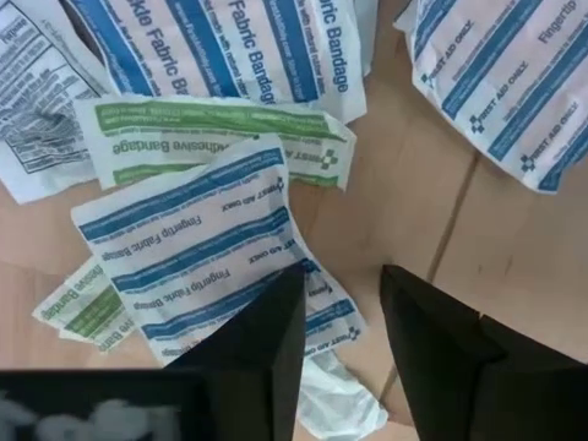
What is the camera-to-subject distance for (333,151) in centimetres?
8.9

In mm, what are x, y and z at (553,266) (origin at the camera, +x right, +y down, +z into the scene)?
(66, 12, 98)

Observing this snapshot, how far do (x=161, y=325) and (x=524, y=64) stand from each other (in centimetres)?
10.3

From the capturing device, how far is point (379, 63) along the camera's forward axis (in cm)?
8.6

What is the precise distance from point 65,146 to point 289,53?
5.5 cm

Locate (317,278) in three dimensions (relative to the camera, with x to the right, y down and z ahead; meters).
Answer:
(0.006, 0.014, 0.098)

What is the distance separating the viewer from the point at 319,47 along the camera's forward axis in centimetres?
7.8

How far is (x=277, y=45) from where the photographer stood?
0.08 metres

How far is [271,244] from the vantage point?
9.5 cm

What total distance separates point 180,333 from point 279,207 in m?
0.04

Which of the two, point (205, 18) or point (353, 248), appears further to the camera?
point (353, 248)

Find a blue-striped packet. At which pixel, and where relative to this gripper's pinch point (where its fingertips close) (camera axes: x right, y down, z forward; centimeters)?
[191, 245], offset (-4.0, -1.3, -1.3)

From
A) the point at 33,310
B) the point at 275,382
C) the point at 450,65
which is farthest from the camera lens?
the point at 33,310

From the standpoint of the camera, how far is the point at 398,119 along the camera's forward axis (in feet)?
0.29

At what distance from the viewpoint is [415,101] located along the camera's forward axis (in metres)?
0.09

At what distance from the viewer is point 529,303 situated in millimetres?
101

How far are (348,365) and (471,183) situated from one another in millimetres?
58

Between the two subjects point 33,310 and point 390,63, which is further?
point 33,310
